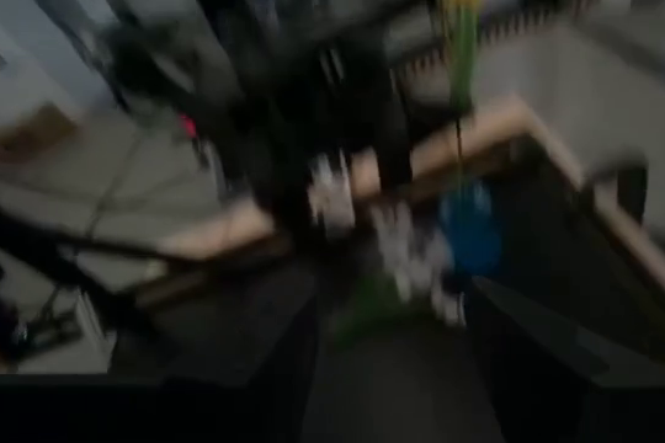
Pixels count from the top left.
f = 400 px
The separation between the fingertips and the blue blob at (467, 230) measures 364 mm.
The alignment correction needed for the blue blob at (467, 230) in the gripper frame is 114 mm right and 112 mm down.
